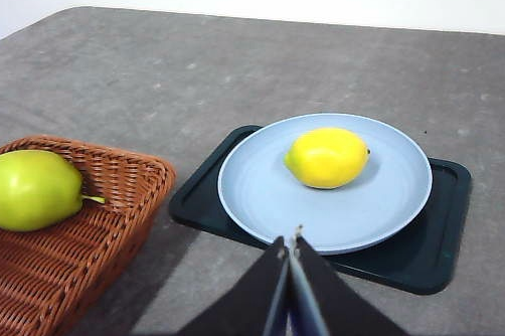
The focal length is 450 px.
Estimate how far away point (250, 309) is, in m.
0.087
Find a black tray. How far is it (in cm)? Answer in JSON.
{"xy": [414, 262], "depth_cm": 36.4}
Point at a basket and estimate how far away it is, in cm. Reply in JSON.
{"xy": [27, 283], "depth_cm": 38.4}
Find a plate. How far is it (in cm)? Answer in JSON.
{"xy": [349, 217], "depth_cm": 40.5}
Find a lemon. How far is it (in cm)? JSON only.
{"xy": [327, 157], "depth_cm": 40.5}
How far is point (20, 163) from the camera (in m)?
0.390
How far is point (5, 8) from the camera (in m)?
1.030
